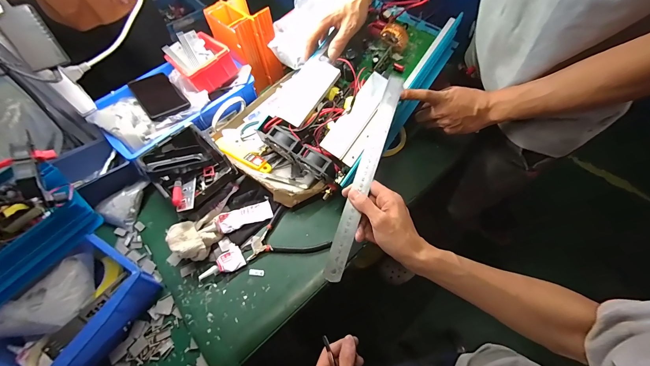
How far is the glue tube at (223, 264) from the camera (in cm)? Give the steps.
Endpoints: (235, 245), (199, 281)
True size ≈ 8.5 cm
Apparent size = sqrt((235 - 199)^2 + (281 - 245)^2) = 51 px
Focal length ≈ 280 px
Depth = focal length * true size / apparent size = 280 * 8.5 / 51 = 46.7 cm
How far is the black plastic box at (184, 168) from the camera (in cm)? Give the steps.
Endpoints: (163, 140), (210, 197)
True size ≈ 13.8 cm
Apparent size = sqrt((210 - 163)^2 + (197 - 140)^2) = 74 px
Depth = focal length * true size / apparent size = 280 * 13.8 / 74 = 52.2 cm
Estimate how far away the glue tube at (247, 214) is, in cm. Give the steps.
Endpoints: (216, 226), (271, 208)
True size ≈ 10.5 cm
Apparent size = sqrt((271 - 216)^2 + (226 - 208)^2) = 58 px
Depth = focal length * true size / apparent size = 280 * 10.5 / 58 = 50.7 cm
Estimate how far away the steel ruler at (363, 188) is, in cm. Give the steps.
Endpoints: (396, 77), (330, 281)
True size ≈ 32.3 cm
Apparent size = sqrt((396 - 330)^2 + (281 - 77)^2) = 214 px
Depth = focal length * true size / apparent size = 280 * 32.3 / 214 = 42.3 cm
